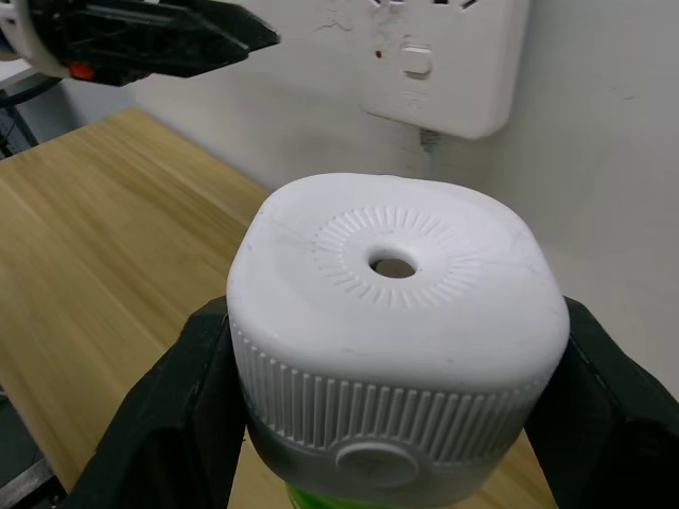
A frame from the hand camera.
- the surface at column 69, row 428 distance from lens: 28.9cm
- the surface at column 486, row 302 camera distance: 6.8cm
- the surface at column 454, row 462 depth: 6.7cm
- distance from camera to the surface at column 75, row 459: 27.6cm
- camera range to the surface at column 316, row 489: 7.5cm
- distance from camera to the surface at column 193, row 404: 6.0cm
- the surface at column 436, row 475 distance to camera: 6.9cm
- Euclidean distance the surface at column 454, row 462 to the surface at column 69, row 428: 32.1cm
